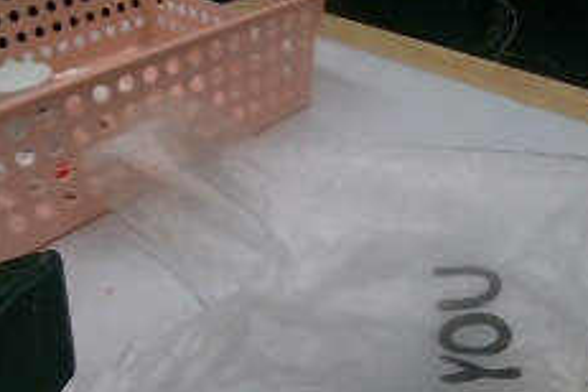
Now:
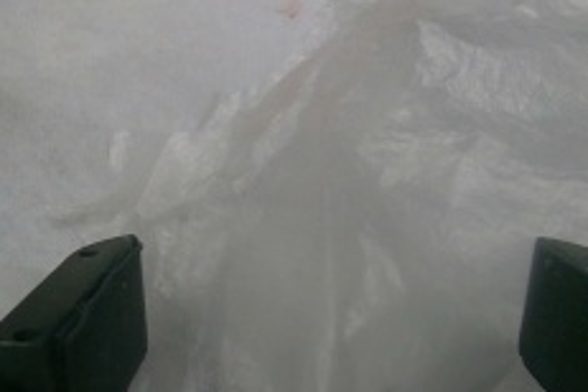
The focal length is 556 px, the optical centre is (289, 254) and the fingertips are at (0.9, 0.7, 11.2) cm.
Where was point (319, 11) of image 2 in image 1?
[195, 313]
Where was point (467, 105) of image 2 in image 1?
[275, 362]
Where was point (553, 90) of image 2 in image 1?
[329, 352]
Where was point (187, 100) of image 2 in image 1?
[110, 351]
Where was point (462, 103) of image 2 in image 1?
[272, 361]
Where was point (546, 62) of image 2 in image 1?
[327, 337]
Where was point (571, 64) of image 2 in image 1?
[342, 338]
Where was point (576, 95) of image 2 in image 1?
[343, 355]
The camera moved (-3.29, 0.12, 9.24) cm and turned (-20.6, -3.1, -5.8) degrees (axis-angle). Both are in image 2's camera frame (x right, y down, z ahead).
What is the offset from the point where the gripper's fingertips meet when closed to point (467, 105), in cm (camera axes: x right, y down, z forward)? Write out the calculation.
Same point in image 1: (275, 362)
Lens distortion: small
With the camera's turn undone = (275, 362) rotated by (20.6, 3.1, 5.8) degrees = (305, 160)
Parallax in x = 305 − 467 = -162 px
Pixels from centre = 305 − 289 = 16 px
Depth = (focal length × move right − pixels from centre × move ahead) ÷ parallax = (556 × (-3.29) − 16 × 9.24) ÷ (-162) = (-1829.24 − 147.84) ÷ (-162) = -1977.08 ÷ (-162) = 12.2 cm
Right of the camera = (x − centre x) × depth ÷ focal length = (467 − 289) × 12.2 ÷ 556 = 3.9 cm
Down from the camera = (y − centre y) × depth ÷ focal length = (105 − 254) × 12.2 ÷ 556 = -3.3 cm
From the fingertips = (right, down, depth) − fingertips = (3.9, -3.3, 12.2) − (0.9, 0.7, 11.2) = (3.0, -4.0, 1.0) cm
Between the fingers? no
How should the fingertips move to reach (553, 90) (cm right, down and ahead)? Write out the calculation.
Same point in image 1: (329, 352)
Lens distortion: small
With the camera's turn undone = (329, 352) rotated by (20.6, 3.1, 5.8) degrees = (360, 155)
Parallax in x = 360 − 553 = -193 px
Pixels from centre = 360 − 289 = 71 px
Depth = (focal length × move right − pixels from centre × move ahead) ÷ parallax = (556 × (-3.29) − 71 × 9.24) ÷ (-193) = (-1829.24 − 656.04) ÷ (-193) = -2485.28 ÷ (-193) = 12.9 cm
Right of the camera = (x − centre x) × depth ÷ focal length = (553 − 289) × 12.9 ÷ 556 = 6.1 cm
Down from the camera = (y − centre y) × depth ÷ focal length = (90 − 254) × 12.9 ÷ 556 = -3.8 cm
From the fingertips = (right, down, depth) − fingertips = (6.1, -3.8, 12.9) − (0.9, 0.7, 11.2) = (5.2, -4.5, 1.7) cm
Between the fingers? no
